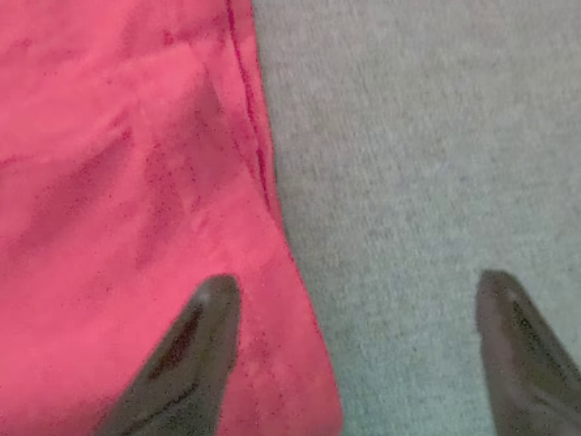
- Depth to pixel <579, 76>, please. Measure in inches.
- ~6.9 inches
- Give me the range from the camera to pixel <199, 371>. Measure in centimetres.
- ~8.6 centimetres
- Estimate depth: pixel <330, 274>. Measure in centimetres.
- ~15.1 centimetres
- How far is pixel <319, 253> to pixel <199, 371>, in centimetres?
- ~7.0 centimetres
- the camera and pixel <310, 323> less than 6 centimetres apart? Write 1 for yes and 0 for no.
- 0
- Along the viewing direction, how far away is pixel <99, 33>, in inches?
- ~6.8 inches
